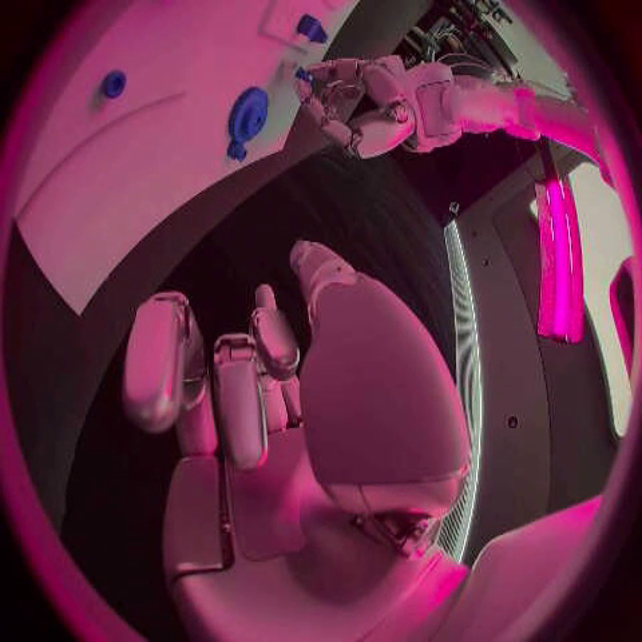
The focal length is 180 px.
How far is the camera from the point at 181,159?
121 millimetres

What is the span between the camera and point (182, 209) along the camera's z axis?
0.570ft

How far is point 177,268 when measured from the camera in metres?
0.230
